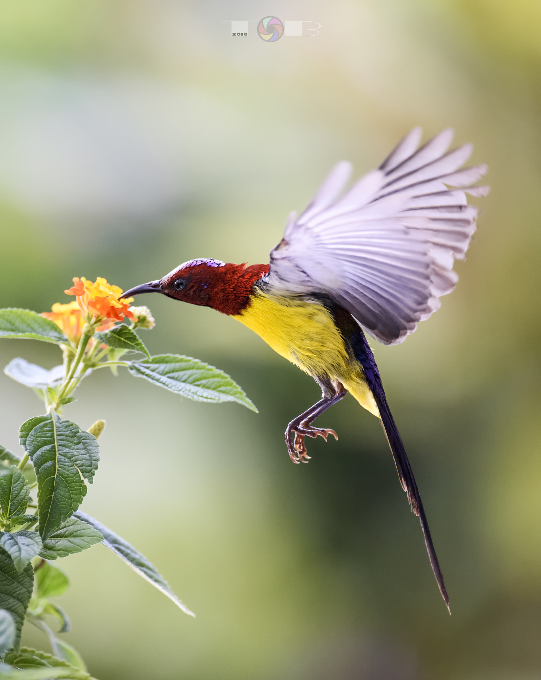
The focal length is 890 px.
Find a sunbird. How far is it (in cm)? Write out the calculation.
Pixel: (351, 284)
Edges: (286, 443), (446, 130)
Apparent size = sqrt((446 - 286)**2 + (443 - 130)**2) = 352 px
Physical size ~ 9.3 cm
Depth = focal length * physical size / apparent size = 890 * 9.3 / 352 = 23.5 cm
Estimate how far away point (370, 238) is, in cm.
22.5
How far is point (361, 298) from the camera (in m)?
0.240
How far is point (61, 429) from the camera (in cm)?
22.4
